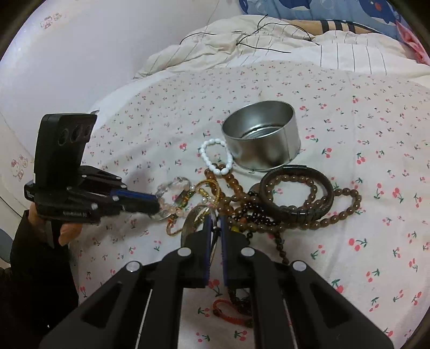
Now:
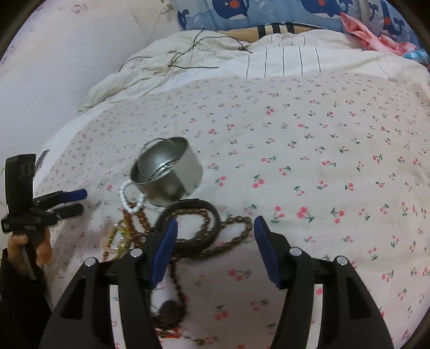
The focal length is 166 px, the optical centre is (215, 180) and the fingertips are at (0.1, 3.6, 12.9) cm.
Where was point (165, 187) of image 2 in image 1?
[266, 149]
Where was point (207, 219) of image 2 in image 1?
[314, 188]
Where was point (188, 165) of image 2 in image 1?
[292, 130]
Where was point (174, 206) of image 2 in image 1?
[279, 170]
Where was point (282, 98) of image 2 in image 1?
[363, 91]
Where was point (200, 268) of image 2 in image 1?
[316, 238]
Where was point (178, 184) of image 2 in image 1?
[283, 148]
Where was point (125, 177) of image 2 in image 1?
[204, 137]
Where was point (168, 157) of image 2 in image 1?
[261, 120]
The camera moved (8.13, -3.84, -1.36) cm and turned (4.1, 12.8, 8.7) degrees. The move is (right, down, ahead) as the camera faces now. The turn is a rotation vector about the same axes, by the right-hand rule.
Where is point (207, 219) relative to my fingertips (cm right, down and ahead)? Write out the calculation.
Same point in image 1: (314, 188)
Lens distortion: too large to triangulate
Depth ≈ 18.8 cm
Right of the camera ≈ -0.9 cm
Down from the camera ≈ 4.6 cm
Offset = (right, down, depth) - fingertips = (-0.9, 4.6, 18.8) - (0.1, 3.6, 12.9) = (-1.0, 1.0, 5.9) cm
Between the fingers? no
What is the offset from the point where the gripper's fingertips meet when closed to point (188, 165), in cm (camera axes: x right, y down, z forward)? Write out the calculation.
Same point in image 1: (292, 130)
Lens distortion: too large to triangulate
Depth ≈ 20.1 cm
Right of the camera = (x - centre x) · depth / focal length = (188 - 215) · 20.1 / 166 = -3.3 cm
Down from the camera = (y - centre y) · depth / focal length = (165 - 180) · 20.1 / 166 = -1.8 cm
Offset = (right, down, depth) - fingertips = (-3.3, -1.8, 20.1) - (0.1, 3.6, 12.9) = (-3.4, -5.4, 7.2) cm
Between the fingers? no
